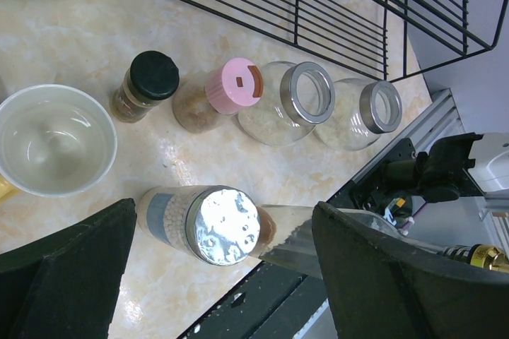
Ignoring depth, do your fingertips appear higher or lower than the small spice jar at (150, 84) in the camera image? Lower
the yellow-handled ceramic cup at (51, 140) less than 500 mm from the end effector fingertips Yes
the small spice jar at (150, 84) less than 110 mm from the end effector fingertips No
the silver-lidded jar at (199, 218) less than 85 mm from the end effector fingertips Yes
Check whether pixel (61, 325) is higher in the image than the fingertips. No
